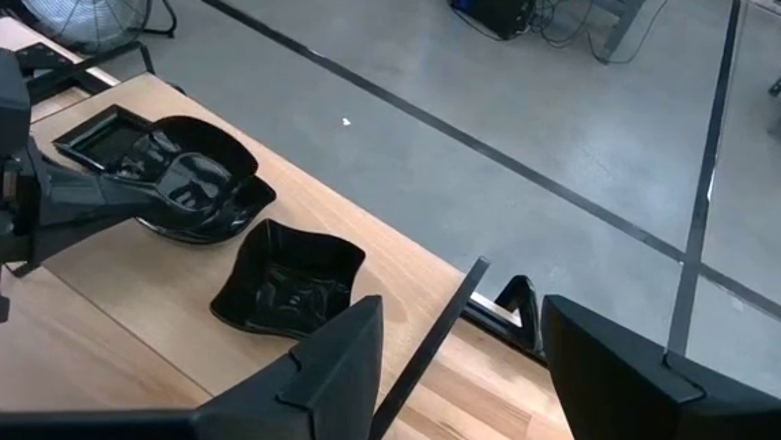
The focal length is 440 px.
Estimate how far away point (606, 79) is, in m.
2.654
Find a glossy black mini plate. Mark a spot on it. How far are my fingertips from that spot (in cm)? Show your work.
Where the fingertips would meet: at (470, 311), depth ≈ 10.9 cm
Glossy black mini plate: at (287, 289), depth ≈ 34.1 cm
Ahead = object depth - fingertip depth = 34.1 - 10.9 = 23.2 cm
Right of the fingertips ≈ -11.9 cm
Down from the fingertips ≈ 2.3 cm
Straight-line distance = sqrt(ahead^2 + right^2 + down^2) = sqrt(23.2^2 + (-11.9)^2 + 2.3^2) = 26.2 cm
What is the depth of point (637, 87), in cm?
266.8
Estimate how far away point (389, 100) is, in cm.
210.7
